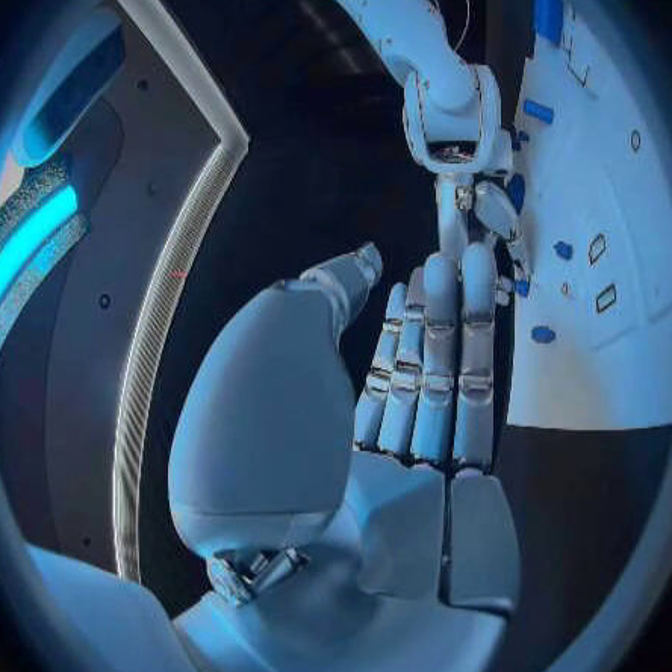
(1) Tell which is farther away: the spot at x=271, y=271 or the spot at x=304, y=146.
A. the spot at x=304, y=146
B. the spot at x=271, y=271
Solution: A
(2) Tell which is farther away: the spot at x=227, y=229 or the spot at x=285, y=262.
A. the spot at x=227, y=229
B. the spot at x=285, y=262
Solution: A
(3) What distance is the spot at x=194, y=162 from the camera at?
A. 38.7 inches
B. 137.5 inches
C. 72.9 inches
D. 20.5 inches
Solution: A
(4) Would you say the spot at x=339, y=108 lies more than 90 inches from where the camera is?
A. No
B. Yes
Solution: A
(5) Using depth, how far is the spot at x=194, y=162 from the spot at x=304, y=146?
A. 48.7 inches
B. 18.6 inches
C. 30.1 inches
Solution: C
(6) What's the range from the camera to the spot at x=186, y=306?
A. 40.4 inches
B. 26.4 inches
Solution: A
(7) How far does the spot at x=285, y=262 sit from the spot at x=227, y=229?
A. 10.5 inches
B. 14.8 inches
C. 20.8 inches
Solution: C
